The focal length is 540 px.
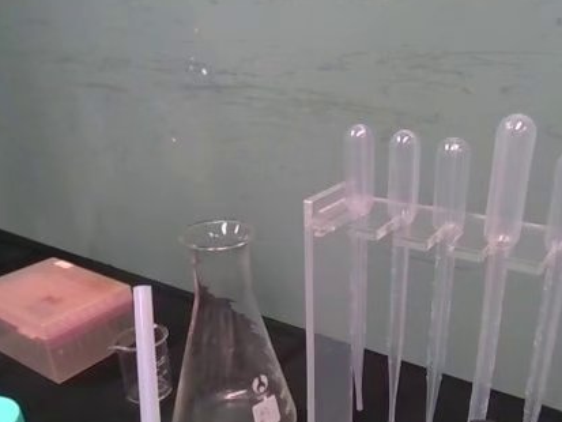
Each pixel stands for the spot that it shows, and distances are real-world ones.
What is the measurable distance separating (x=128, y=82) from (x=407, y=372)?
726mm

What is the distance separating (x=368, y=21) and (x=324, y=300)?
47.9 cm

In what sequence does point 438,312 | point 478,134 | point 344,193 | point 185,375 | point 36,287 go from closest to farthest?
1. point 438,312
2. point 344,193
3. point 185,375
4. point 36,287
5. point 478,134

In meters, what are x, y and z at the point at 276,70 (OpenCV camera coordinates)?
(-0.004, -0.193, 0.759)

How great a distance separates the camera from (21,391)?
0.432m

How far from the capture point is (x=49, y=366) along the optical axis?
1.423 ft

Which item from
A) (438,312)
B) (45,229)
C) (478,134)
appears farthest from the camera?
(45,229)

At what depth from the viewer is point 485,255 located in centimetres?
21.8

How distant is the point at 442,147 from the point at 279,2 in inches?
22.48

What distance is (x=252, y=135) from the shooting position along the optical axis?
2.688 feet

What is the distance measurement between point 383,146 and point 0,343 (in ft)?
1.563

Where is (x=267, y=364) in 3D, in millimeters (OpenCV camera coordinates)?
(-9, 99, 341)

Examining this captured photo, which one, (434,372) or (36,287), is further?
(36,287)

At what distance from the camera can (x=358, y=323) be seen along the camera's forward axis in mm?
277

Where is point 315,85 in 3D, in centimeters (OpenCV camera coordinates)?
(4.7, -16.7, 72.8)

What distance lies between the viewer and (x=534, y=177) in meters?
0.588

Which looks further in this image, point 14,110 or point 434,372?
point 14,110

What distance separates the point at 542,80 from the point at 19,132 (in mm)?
1059

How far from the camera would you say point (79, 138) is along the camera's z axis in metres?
1.085

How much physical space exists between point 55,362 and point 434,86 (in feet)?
1.606

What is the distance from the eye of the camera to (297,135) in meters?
0.770

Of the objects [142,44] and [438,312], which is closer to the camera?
[438,312]

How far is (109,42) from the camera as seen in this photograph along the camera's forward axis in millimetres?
949
